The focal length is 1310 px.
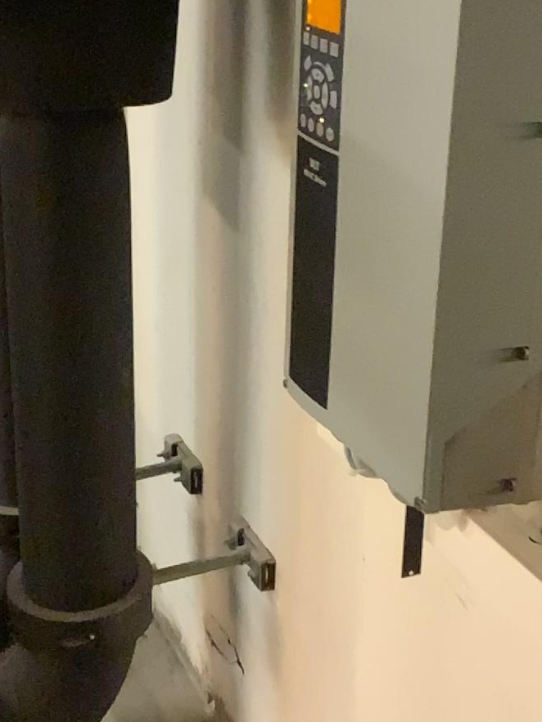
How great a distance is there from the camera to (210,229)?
188 cm

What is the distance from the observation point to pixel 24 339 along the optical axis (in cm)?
158

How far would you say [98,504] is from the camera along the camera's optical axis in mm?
1687

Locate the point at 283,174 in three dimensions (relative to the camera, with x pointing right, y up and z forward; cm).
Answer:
(2, 23, 159)

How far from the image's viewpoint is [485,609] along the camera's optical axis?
3.96ft

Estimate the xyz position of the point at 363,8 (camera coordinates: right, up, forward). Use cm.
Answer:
(6, 23, 85)

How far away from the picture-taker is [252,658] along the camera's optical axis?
196 cm

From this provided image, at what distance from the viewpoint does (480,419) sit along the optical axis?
88 centimetres

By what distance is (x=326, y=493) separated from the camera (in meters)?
1.56

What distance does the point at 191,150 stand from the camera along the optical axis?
1.85 m

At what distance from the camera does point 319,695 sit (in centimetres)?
170

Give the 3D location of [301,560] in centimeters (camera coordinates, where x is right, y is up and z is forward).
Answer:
(4, -26, 172)
